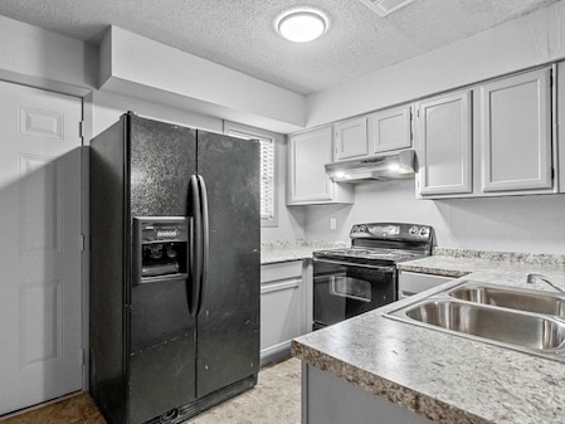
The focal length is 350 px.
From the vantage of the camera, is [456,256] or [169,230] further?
[456,256]

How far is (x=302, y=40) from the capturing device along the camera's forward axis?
2388 millimetres

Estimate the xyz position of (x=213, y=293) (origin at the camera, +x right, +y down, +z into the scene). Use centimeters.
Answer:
(-44, 52, 220)

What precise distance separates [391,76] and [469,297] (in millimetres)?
2069

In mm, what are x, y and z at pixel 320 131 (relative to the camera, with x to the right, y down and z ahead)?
(382, -816, 3589)

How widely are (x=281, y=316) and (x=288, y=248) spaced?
1082 mm

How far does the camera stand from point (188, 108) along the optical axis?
2.98 metres

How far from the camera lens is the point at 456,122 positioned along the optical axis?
8.58 ft

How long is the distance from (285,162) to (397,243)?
59.9 inches

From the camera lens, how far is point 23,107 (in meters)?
2.25

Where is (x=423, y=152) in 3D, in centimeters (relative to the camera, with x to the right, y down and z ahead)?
(111, -46, 278)

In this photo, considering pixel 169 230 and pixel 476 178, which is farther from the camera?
pixel 476 178

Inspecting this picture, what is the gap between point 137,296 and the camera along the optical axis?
186 centimetres

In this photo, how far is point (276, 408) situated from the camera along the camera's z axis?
220 cm

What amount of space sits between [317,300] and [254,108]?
1.81m

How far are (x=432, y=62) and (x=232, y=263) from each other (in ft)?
7.05

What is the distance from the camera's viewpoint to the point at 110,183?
2.06 m

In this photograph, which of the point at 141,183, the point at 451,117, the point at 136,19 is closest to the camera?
the point at 141,183

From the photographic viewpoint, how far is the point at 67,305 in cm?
238

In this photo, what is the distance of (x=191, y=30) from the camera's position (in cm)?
239

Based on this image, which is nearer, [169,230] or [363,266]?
[169,230]

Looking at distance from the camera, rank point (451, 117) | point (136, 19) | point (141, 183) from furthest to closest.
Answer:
point (451, 117) → point (136, 19) → point (141, 183)

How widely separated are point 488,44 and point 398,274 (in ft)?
5.61
